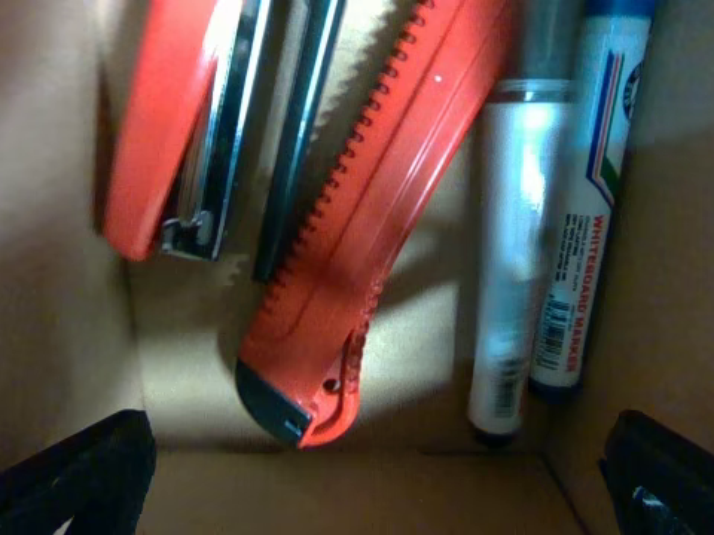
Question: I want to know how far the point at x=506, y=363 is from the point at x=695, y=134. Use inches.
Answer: 2.9 inches

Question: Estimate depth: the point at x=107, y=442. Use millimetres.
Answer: 86 millimetres

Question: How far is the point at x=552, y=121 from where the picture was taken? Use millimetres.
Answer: 112 millimetres

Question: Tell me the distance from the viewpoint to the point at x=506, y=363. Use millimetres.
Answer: 136 millimetres

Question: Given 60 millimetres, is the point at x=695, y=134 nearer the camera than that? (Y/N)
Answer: N

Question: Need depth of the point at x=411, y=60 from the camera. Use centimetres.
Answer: 10.6 centimetres

